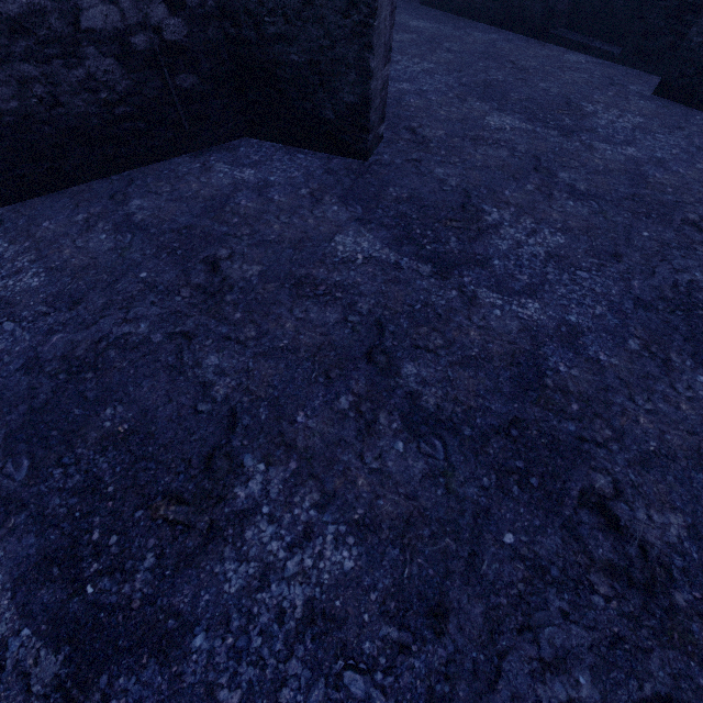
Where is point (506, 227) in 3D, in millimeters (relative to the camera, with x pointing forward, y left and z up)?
(3467, -1533, 1219)

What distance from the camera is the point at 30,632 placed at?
166cm

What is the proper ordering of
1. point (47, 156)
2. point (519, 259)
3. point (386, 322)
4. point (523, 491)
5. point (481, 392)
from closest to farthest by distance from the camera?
point (523, 491) → point (481, 392) → point (386, 322) → point (519, 259) → point (47, 156)

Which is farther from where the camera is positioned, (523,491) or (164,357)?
(164,357)

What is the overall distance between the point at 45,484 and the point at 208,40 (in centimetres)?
430

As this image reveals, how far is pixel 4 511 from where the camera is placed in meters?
1.95

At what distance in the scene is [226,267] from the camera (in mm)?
3100

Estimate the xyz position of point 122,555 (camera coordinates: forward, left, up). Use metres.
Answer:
(1.84, 1.20, -1.07)

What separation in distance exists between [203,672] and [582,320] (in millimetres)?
3255

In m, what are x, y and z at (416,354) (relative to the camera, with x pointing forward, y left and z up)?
(2.59, -0.48, -0.02)

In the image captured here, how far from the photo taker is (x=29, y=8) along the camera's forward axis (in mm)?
2844

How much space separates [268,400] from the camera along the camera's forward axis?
236 cm

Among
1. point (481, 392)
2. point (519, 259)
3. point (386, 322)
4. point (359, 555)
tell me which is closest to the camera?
point (359, 555)

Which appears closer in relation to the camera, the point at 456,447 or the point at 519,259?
the point at 456,447

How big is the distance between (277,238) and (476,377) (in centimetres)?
219

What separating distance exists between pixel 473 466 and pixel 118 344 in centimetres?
263

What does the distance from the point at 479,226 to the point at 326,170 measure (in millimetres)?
1855

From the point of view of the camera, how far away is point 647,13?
560 cm

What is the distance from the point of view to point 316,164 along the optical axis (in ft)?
13.5

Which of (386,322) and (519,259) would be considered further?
(519,259)

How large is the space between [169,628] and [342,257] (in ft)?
9.06

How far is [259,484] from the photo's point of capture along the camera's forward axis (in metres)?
2.05

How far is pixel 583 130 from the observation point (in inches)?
185
